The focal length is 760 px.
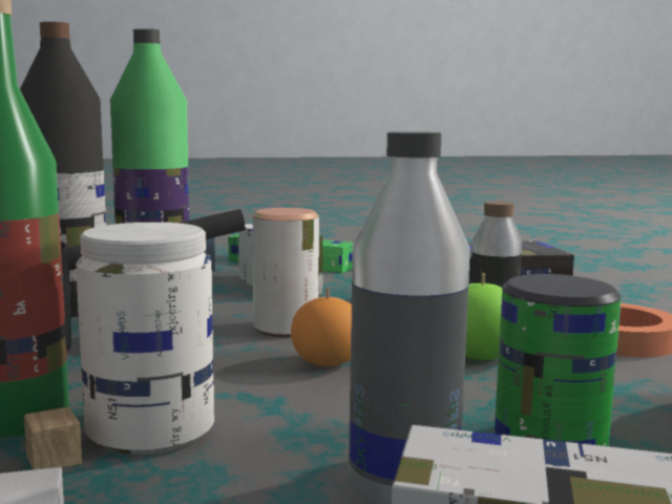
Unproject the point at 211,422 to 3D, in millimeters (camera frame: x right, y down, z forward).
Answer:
(-86, 118, 522)

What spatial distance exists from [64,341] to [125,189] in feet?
1.133

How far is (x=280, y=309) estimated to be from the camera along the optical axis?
741 mm

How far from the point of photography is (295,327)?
2.145ft

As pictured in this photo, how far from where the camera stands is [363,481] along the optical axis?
0.438 meters

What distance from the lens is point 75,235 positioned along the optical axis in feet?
2.611

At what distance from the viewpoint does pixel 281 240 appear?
2.391ft

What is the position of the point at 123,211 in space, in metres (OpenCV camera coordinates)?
(-0.245, -0.047, 0.864)

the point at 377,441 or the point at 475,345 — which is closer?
the point at 377,441

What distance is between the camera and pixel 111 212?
1.624 m

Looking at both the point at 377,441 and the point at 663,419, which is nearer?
the point at 377,441

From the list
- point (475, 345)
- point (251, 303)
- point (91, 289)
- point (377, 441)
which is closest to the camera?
point (377, 441)

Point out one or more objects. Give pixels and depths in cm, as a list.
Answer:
- can (557,358): 47.7 cm
- jar (145,336): 47.1 cm
- bottle (1,242): 48.9 cm

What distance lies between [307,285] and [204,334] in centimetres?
25.3

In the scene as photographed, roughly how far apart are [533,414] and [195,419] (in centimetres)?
21.9

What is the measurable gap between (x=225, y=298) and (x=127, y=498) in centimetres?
47.2

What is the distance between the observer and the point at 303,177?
2.484 meters

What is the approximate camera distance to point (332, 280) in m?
1.002
